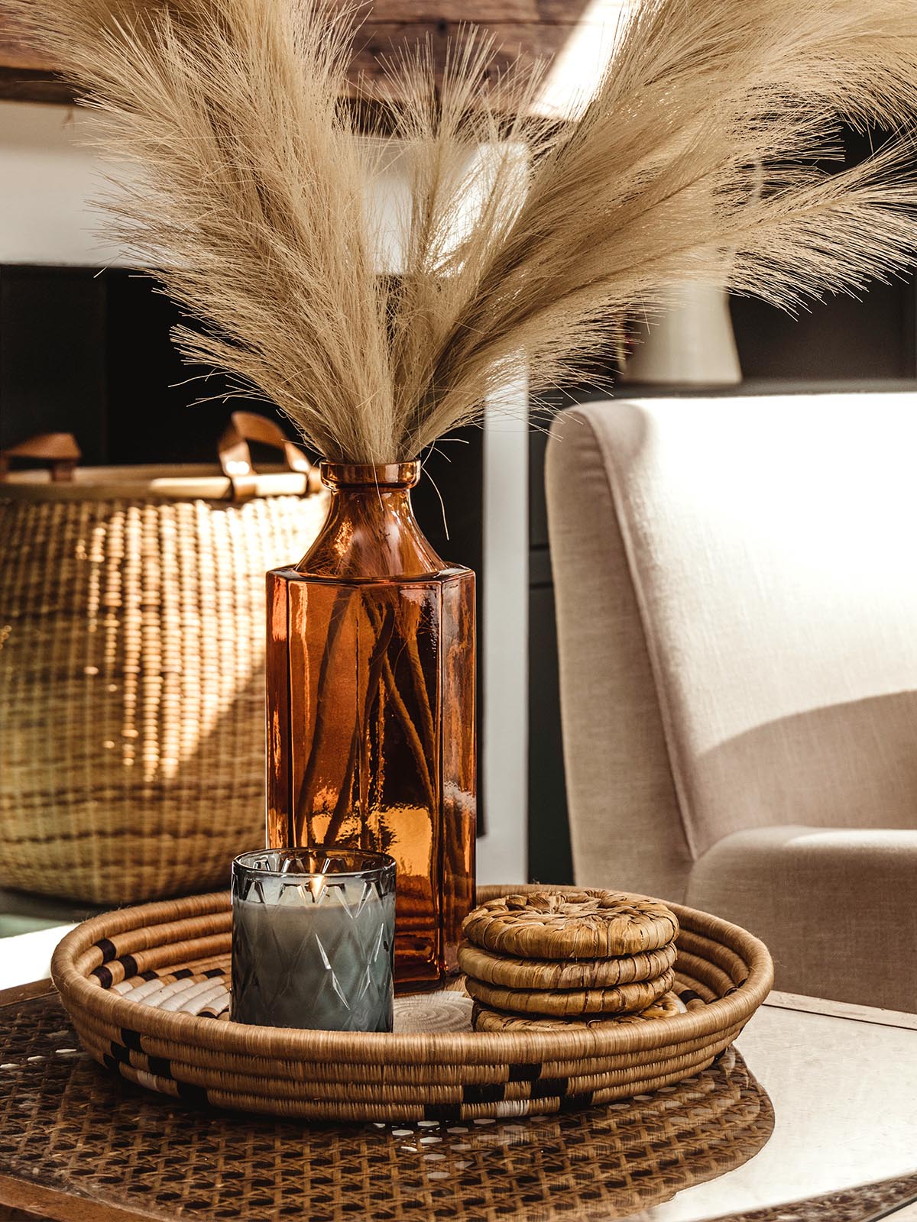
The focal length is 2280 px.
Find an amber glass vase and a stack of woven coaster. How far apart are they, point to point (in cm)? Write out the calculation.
Amber glass vase: at (378, 708), depth ≈ 123.1 cm
Stack of woven coaster: at (568, 959), depth ≈ 111.8 cm
Gap across the image ≈ 15.4 cm
Depth gap = 123.1 − 111.8 = 11.3 cm
Distance = √(gap across the image² + depth gap²) = √(15.4² + 11.3²) = 19.1 cm
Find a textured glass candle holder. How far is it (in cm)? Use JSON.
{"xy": [315, 939], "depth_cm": 109.6}
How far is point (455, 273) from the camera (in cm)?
125.4
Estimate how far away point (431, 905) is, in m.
1.257
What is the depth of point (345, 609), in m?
1.238
